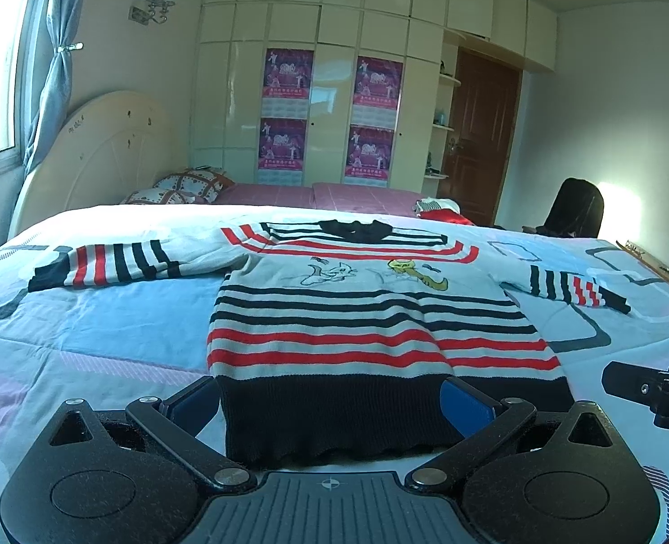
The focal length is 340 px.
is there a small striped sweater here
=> yes
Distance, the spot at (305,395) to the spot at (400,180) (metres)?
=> 2.94 m
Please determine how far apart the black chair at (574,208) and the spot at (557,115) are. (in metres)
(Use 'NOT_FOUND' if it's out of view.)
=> 1.08 m
